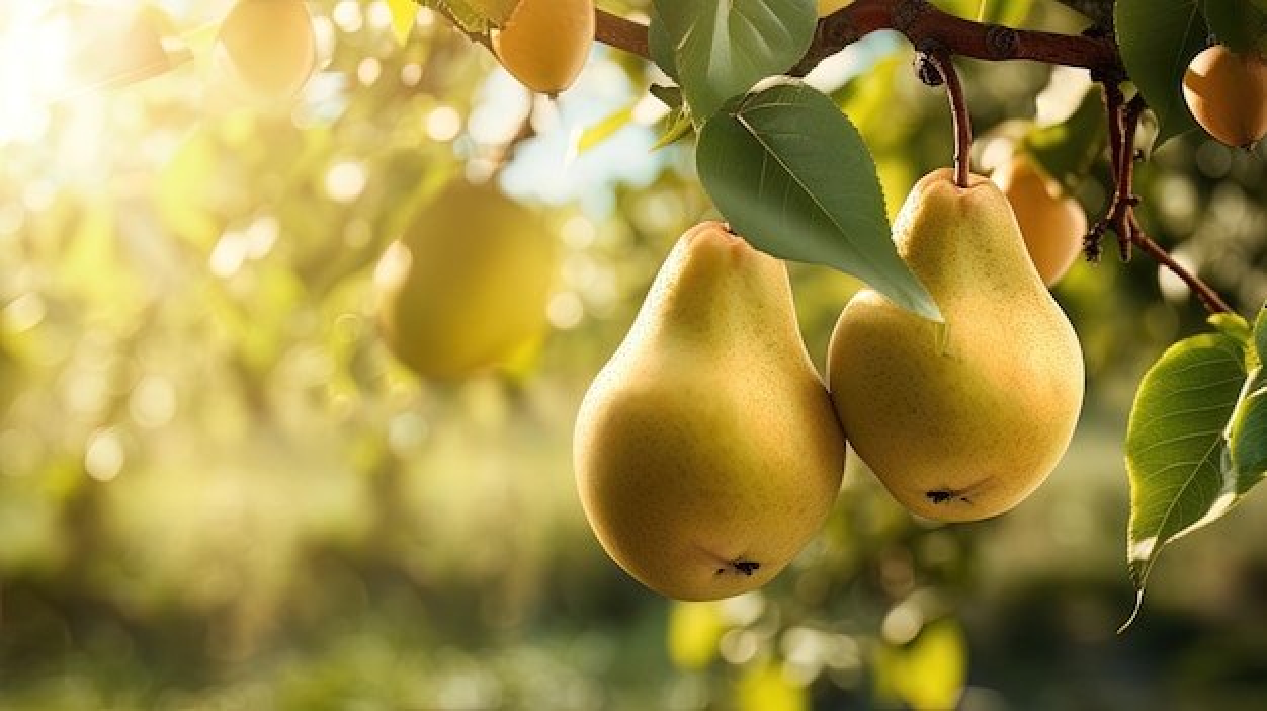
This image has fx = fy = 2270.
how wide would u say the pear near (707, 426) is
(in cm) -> 7.1 centimeters
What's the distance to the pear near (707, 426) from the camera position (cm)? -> 60.3 centimeters
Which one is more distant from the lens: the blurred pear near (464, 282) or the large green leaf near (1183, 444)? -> the blurred pear
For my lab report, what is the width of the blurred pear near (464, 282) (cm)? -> 7.4 centimeters
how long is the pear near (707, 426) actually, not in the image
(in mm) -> 100 millimeters
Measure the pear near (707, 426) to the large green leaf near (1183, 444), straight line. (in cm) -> 12.7 centimeters
